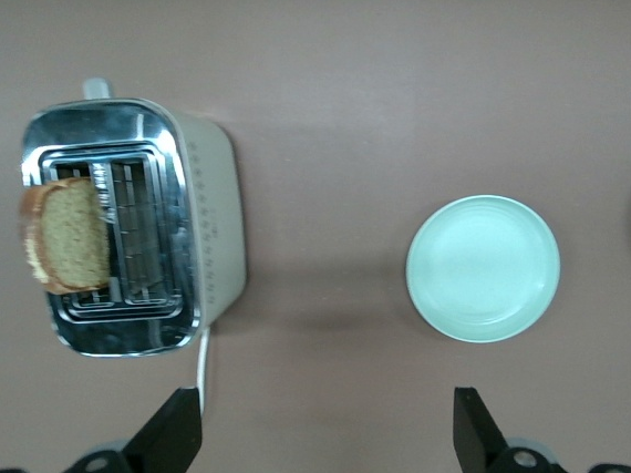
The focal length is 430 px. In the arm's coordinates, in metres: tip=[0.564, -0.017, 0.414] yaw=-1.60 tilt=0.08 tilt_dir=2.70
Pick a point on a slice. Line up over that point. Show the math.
Slice: at (65, 235)
Where the gripper would land: (358, 229)
Gap right in the image ≈ -0.259 m
Gap up in the image ≈ 0.028 m
Image right, in the arm's axes = (cos(yaw), sin(yaw)) = (cos(-1.60), sin(-1.60)) = (-0.029, -1.000)
Image up, in the arm's axes = (-sin(yaw), cos(yaw)) = (1.000, -0.029)
Move = gap right × image right + gap up × image up = -0.259 × (-0.029, -1.000) + 0.028 × (1.000, -0.029) = (0.036, 0.258) m
Target = tip + move = (0.564, -0.017) + (0.036, 0.258) = (0.600, 0.241) m
Length of the move = √(0.036² + 0.258²) = 0.260 m
Lined up before the move (within 0.02 m)? 0.260 ≥ 0.02, so no
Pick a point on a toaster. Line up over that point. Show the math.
Toaster: at (158, 163)
Where the gripper would land: (358, 229)
Gap right in the image ≈ -0.178 m
Gap up in the image ≈ 0.091 m
Image right, in the arm's axes = (cos(yaw), sin(yaw)) = (cos(-1.60), sin(-1.60)) = (-0.029, -1.000)
Image up, in the arm's axes = (-sin(yaw), cos(yaw)) = (1.000, -0.029)
Move = gap right × image right + gap up × image up = -0.178 × (-0.029, -1.000) + 0.091 × (1.000, -0.029) = (0.096, 0.175) m
Target = tip + move = (0.564, -0.017) + (0.096, 0.175) = (0.660, 0.158) m
Length of the move = √(0.096² + 0.175²) = 0.200 m
Lined up before the move (within 0.02 m)? 0.200 ≥ 0.02, so no
